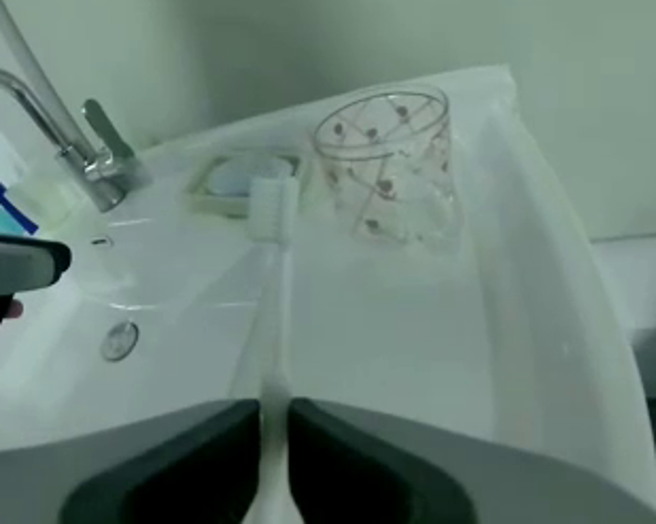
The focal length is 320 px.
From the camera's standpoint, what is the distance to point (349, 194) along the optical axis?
0.701 ft

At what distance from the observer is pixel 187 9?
1.130ft

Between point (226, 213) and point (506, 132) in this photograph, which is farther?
point (226, 213)

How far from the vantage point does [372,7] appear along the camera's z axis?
1.069ft

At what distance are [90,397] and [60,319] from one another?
0.672ft

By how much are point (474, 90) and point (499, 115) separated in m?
0.033

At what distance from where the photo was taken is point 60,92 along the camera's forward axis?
18.20 inches

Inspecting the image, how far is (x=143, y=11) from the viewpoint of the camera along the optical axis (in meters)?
0.345

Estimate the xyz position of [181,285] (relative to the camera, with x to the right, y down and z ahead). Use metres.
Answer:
(-0.192, 0.033, 0.395)

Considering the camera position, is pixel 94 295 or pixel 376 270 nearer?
pixel 376 270

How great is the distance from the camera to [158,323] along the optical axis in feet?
1.358

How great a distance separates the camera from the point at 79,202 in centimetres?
44.1

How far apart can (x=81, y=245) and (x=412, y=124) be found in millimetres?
477

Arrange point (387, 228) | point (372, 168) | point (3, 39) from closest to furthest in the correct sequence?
1. point (372, 168)
2. point (387, 228)
3. point (3, 39)

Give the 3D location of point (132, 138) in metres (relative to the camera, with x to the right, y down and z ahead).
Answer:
(-0.382, -0.244, 0.532)

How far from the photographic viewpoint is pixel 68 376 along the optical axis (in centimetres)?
38.8

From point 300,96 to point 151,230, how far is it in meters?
0.282
